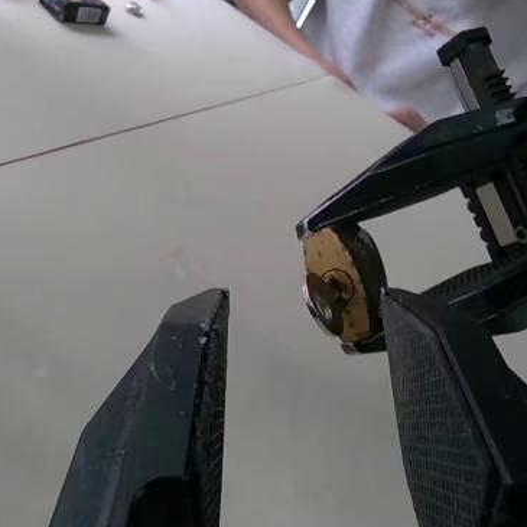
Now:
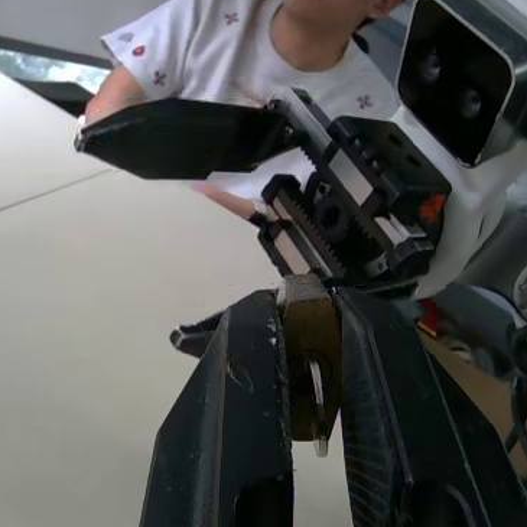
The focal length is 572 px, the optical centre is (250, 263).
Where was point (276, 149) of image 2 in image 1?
moved
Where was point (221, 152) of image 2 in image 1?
moved
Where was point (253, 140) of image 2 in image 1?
moved
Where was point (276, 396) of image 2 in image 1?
on the gripper
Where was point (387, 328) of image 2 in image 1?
on the gripper
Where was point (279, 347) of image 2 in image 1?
on the gripper
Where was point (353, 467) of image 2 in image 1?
on the gripper
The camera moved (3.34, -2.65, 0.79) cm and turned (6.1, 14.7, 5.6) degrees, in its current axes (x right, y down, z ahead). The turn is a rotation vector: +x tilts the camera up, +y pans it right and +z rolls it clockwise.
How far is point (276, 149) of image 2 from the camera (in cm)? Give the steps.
Match in image 1: it moved, so can't triangulate
Depth by eye ≈ 19.9 cm
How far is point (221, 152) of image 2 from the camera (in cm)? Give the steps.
Match in image 1: it moved, so can't triangulate
Depth by eye ≈ 19.1 cm
